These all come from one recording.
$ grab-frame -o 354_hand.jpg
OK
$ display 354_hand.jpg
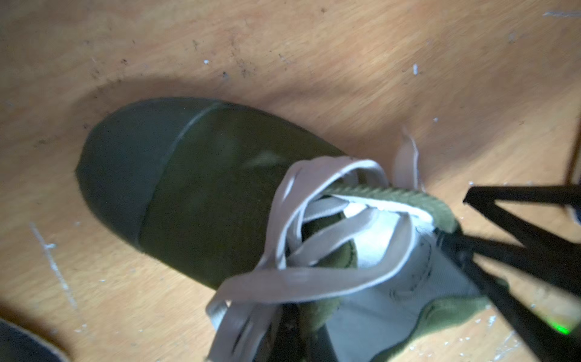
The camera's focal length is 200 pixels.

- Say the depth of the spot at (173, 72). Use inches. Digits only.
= 5.1
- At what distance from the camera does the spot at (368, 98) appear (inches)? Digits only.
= 6.4
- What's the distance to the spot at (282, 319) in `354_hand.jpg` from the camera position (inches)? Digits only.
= 2.9
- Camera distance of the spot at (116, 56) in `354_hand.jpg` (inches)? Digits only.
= 4.8
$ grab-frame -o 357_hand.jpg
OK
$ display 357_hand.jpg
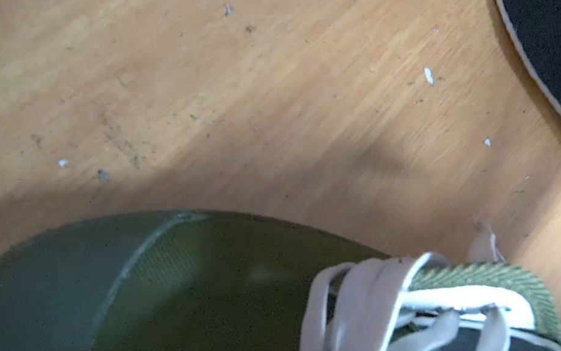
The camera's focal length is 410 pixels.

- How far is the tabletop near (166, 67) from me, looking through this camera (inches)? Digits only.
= 7.8
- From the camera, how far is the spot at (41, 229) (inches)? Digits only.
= 7.1
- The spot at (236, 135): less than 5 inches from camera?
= no
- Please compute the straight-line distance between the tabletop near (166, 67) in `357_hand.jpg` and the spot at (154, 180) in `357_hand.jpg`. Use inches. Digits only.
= 1.8
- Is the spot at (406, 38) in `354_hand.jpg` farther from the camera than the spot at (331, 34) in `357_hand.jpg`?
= no
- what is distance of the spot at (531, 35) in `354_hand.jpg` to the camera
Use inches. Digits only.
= 7.8
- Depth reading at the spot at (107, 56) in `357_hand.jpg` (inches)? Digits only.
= 7.8
